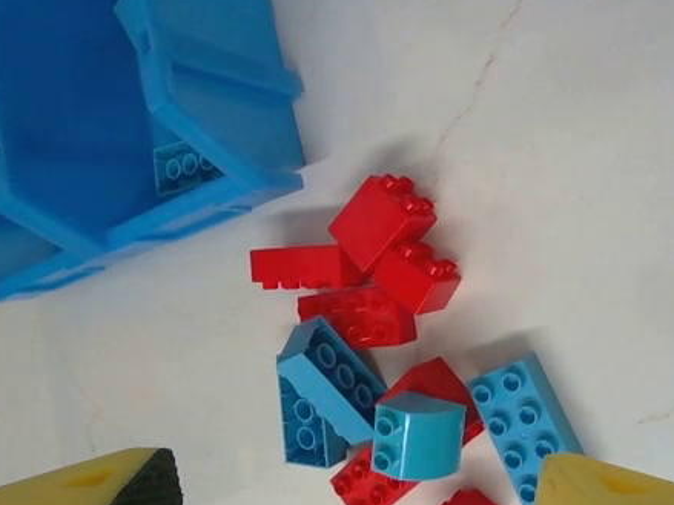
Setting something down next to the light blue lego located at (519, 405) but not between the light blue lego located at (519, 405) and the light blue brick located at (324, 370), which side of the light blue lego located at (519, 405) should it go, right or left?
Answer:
right
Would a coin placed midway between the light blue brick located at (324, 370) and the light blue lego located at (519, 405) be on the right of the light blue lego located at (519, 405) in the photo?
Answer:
no
